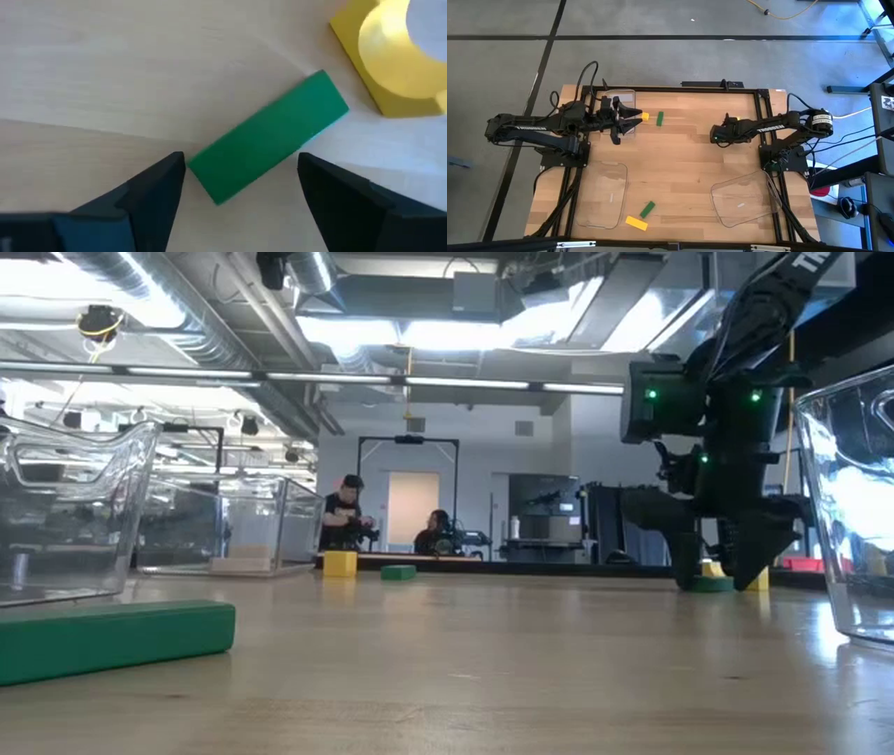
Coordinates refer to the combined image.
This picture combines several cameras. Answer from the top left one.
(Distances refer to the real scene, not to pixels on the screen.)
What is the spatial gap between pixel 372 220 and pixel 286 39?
3.44 inches

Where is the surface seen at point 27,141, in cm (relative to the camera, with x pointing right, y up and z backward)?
(-9.4, -0.9, -10.7)

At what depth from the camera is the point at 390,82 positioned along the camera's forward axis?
0.346 feet

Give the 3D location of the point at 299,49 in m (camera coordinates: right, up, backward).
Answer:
(0.039, 0.037, -0.114)

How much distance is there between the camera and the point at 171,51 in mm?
112

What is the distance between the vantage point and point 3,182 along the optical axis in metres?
0.11

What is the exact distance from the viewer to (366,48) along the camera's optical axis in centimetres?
10.7

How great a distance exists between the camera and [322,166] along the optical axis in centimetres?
8.7

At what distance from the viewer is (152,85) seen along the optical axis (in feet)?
0.36

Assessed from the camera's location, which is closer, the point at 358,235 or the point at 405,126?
the point at 358,235

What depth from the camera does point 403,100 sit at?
0.10m

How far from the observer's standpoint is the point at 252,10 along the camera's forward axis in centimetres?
11.4

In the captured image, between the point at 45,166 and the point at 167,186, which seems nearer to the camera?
the point at 167,186

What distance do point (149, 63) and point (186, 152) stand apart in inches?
1.87

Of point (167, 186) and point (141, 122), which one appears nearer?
point (167, 186)

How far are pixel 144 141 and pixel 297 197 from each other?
79 millimetres

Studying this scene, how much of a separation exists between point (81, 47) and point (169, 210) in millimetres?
90

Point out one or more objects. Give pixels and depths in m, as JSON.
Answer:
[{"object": "round cutout", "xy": [405, 87], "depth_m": 0.101}, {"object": "green block", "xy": [269, 136], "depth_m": 0.104}]
